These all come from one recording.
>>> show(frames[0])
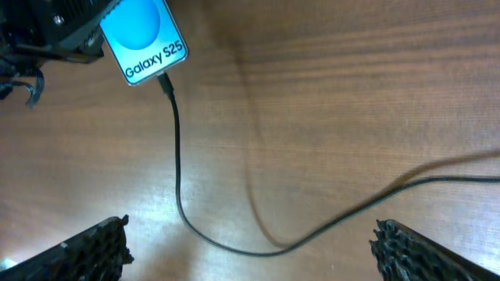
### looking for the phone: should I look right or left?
Left

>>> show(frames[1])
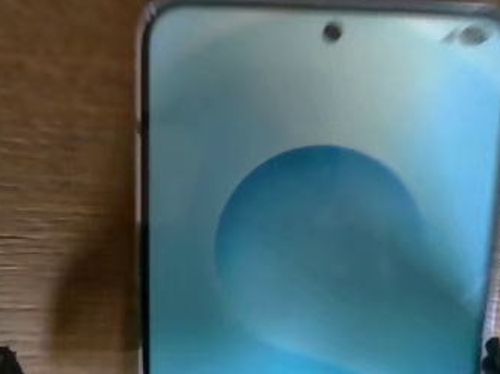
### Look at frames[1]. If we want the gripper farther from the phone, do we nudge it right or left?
Left

